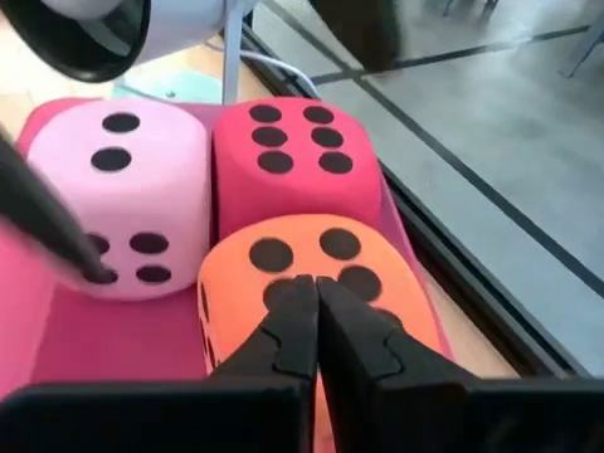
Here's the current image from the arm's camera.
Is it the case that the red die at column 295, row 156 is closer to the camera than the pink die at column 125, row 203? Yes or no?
No

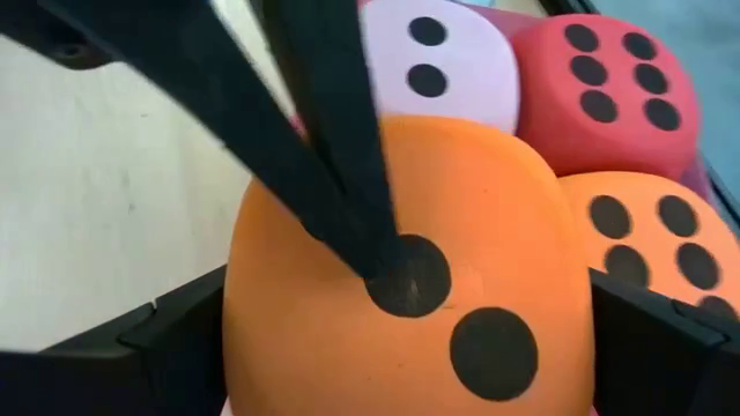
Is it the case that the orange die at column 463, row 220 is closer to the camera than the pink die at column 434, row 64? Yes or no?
Yes

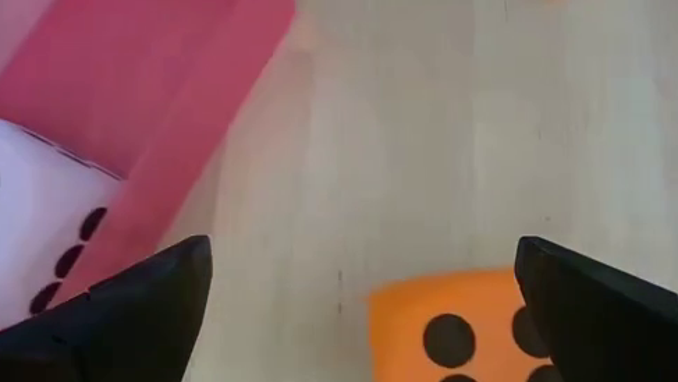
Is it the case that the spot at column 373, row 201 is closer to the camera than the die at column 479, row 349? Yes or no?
No

